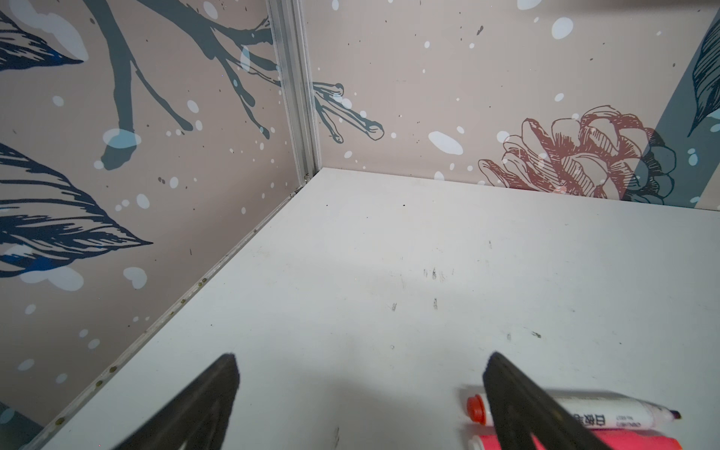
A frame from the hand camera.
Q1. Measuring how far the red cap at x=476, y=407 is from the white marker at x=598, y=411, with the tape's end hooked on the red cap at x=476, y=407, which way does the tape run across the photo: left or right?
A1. right

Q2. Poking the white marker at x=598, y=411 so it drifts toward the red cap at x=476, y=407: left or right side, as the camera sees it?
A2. right

